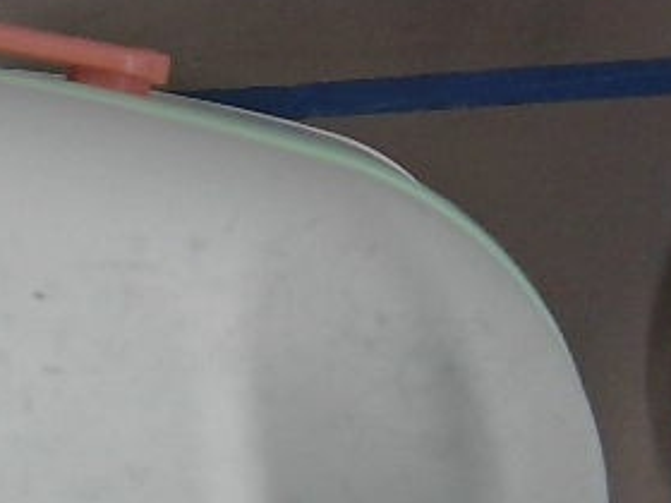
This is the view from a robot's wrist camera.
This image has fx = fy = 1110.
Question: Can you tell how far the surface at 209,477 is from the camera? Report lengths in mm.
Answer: That's 150 mm.

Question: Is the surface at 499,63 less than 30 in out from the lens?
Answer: Yes.

